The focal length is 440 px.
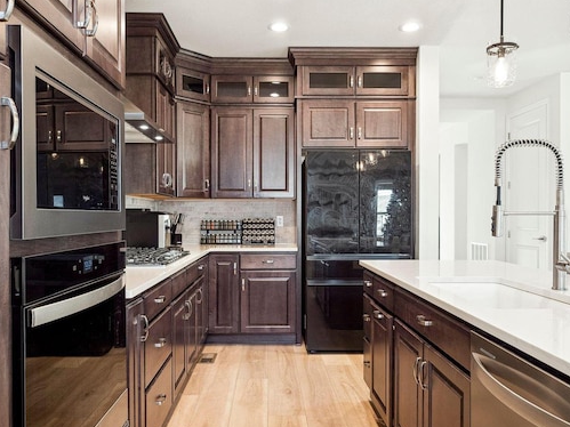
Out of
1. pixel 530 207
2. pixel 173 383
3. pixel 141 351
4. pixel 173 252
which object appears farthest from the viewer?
pixel 530 207

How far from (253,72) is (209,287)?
6.66 ft

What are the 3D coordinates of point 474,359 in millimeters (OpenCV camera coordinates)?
(541, 417, 1264)

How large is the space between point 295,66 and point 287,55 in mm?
122

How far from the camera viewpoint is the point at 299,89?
3935 millimetres

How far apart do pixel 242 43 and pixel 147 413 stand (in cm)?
298

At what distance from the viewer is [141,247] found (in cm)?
352

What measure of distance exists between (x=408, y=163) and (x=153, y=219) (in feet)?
7.08

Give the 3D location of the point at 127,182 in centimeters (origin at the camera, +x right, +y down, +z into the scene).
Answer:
(-123, -24, 339)

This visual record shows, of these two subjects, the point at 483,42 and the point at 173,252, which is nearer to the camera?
the point at 173,252

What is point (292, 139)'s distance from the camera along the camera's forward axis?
413cm

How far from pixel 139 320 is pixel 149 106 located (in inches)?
78.0

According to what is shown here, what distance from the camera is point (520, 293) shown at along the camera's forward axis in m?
1.81

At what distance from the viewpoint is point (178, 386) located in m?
2.58

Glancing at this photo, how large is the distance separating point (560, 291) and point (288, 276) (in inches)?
100.0

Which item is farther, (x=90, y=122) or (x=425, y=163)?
(x=425, y=163)

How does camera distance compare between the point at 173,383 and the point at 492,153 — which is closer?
the point at 173,383

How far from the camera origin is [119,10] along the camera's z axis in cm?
163

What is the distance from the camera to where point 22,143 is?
91 centimetres

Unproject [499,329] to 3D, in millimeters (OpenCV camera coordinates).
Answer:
(538, 292, 1114)

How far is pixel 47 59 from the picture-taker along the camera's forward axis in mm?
1006

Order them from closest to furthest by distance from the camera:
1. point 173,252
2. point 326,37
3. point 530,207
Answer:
1. point 173,252
2. point 326,37
3. point 530,207

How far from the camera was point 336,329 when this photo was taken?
369cm
